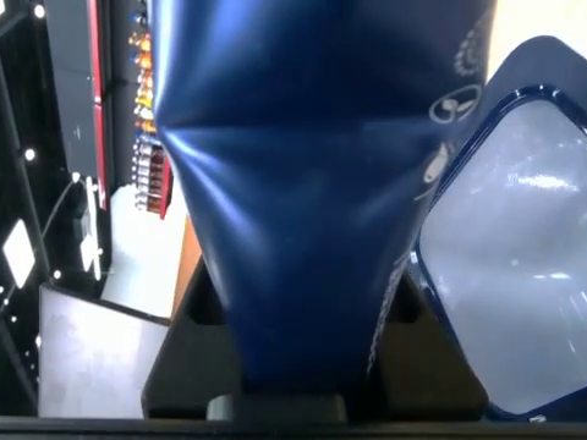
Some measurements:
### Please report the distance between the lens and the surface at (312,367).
Looks like 0.069 meters.

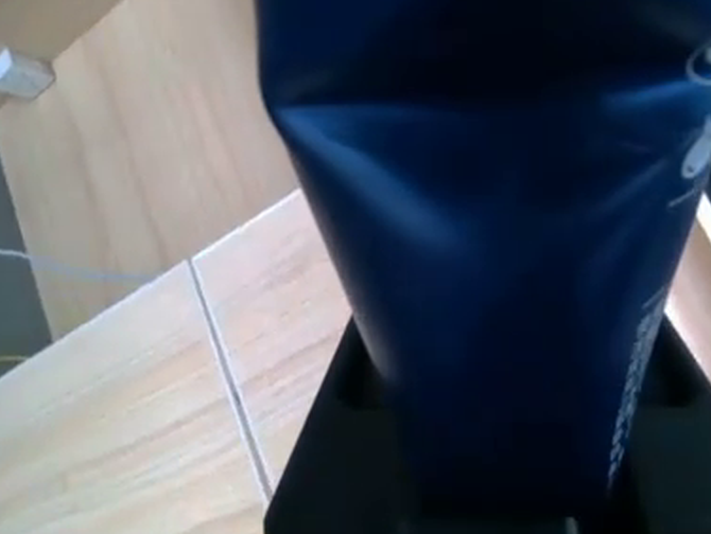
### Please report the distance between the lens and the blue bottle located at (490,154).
Looks like 0.049 meters.

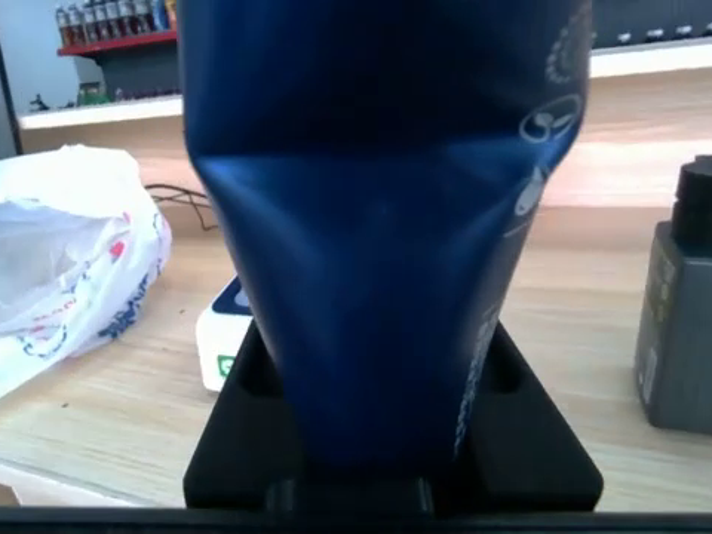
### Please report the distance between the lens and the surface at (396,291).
Looks like 0.055 meters.

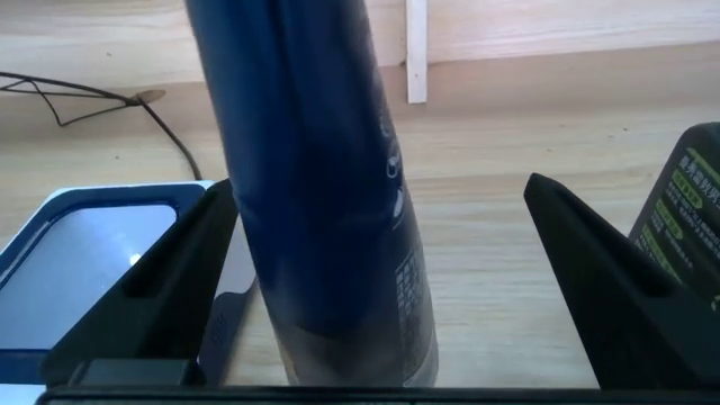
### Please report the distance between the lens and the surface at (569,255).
Looks like 0.098 meters.

